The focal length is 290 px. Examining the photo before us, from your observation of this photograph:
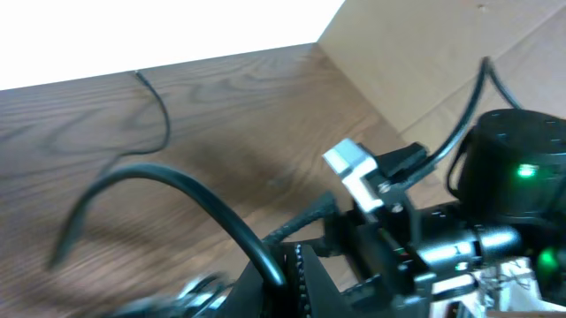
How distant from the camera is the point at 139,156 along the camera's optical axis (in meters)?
0.429

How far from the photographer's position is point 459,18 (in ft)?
2.302

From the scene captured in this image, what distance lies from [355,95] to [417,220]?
0.750m

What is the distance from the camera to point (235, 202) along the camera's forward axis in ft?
1.547

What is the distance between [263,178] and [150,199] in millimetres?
196

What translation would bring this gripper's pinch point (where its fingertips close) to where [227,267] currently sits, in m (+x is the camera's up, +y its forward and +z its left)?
(-0.120, 0.313, 0.081)

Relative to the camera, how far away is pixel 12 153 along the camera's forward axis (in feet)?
1.139

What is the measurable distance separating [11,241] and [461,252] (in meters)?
0.428

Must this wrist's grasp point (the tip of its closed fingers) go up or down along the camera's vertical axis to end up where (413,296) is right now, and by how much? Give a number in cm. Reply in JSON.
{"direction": "down", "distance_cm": 4.7}

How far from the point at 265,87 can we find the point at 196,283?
0.458m

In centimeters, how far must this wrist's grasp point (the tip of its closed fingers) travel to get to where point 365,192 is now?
9.8

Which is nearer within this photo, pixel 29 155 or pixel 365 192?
pixel 365 192

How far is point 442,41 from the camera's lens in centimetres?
74.0

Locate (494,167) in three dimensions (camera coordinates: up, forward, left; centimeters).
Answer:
(-0.5, 17.1, -12.6)

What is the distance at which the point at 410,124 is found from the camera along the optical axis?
87.2 centimetres

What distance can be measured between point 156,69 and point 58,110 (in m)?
0.188

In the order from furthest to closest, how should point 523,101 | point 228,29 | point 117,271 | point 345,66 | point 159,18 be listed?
point 345,66, point 523,101, point 228,29, point 159,18, point 117,271

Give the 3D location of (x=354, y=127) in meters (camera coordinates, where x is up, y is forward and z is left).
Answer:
(0.087, 0.793, -0.191)

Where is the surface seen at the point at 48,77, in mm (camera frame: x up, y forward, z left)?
(119, 411, 343)

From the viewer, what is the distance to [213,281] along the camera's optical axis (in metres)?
0.388

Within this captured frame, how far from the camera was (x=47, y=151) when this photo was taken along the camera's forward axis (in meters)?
0.368

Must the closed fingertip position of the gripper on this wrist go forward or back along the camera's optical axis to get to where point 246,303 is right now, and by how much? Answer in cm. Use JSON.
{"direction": "back", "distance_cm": 3.5}

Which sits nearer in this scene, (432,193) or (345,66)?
(432,193)

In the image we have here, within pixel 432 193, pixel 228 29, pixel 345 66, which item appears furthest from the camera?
pixel 345 66

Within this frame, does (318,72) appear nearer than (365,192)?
No

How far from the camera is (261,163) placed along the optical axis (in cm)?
54.6

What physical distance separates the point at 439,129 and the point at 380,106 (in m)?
0.185
